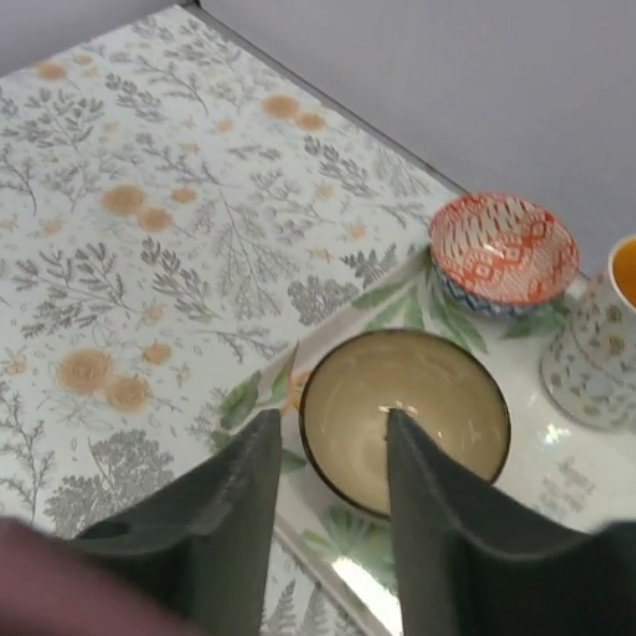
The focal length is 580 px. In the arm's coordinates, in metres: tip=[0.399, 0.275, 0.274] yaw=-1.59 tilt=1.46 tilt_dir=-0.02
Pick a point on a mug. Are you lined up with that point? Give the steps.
Mug: at (620, 329)
Where the gripper would land if it went straight down: (314, 605)
Offset right in the picture: about 0.179 m
Offset up in the picture: about 0.138 m
Picture right, in the arm's axes = (cos(yaw), sin(yaw)) = (cos(-1.59), sin(-1.59)) = (-0.019, -1.000)
Picture up, in the arm's axes = (-sin(yaw), cos(yaw)) = (1.000, -0.019)
Move = offset right * picture right + offset up * picture up = 0.179 * (-0.019, -1.000) + 0.138 * (1.000, -0.019) = (0.135, -0.182) m
Goal = tip + move = (0.399, 0.275) + (0.135, -0.182) = (0.534, 0.093) m
Length of the move = sqrt(0.135^2 + (-0.182)^2) = 0.227 m
Lined up (within 0.02 m)? 0.227 >= 0.02, so no
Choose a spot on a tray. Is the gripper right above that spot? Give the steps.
Tray: at (583, 476)
Where the gripper would land if it went straight down: (314, 605)
Offset right in the picture: about 0.188 m
Offset up in the picture: about 0.086 m
Picture right, in the arm's axes = (cos(yaw), sin(yaw)) = (cos(-1.59), sin(-1.59)) = (-0.019, -1.000)
Picture up, in the arm's axes = (-sin(yaw), cos(yaw)) = (1.000, -0.019)
Move = offset right * picture right + offset up * picture up = 0.188 * (-0.019, -1.000) + 0.086 * (1.000, -0.019) = (0.082, -0.190) m
Goal = tip + move = (0.399, 0.275) + (0.082, -0.190) = (0.481, 0.085) m
Length of the move = sqrt(0.082^2 + (-0.190)^2) = 0.207 m
Lined up (within 0.02 m)? 0.207 >= 0.02, so no
